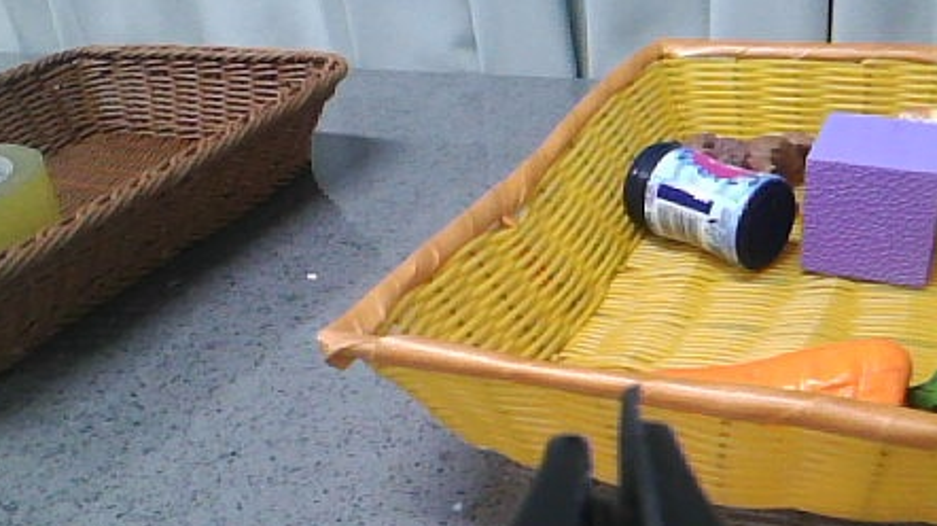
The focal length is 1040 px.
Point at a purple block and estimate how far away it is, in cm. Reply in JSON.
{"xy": [874, 200], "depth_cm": 47.5}
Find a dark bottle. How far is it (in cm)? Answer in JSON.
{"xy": [706, 200], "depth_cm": 50.0}
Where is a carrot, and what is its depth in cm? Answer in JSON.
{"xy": [802, 370], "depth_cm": 36.6}
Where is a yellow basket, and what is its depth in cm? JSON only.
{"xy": [770, 421], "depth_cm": 29.8}
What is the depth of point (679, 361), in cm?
44.7
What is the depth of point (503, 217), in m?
0.464
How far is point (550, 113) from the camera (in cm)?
75.8
